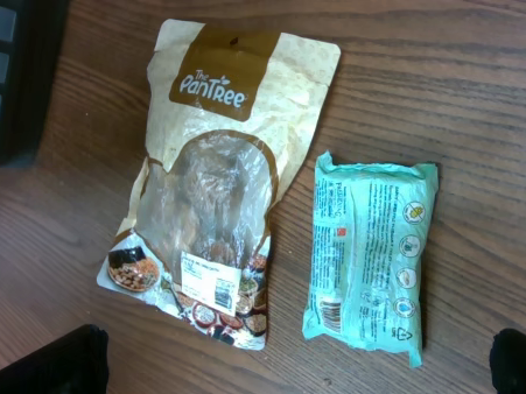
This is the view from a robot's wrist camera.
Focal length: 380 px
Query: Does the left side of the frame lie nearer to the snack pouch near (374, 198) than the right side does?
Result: No.
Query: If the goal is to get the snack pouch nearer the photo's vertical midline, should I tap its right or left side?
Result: Right.
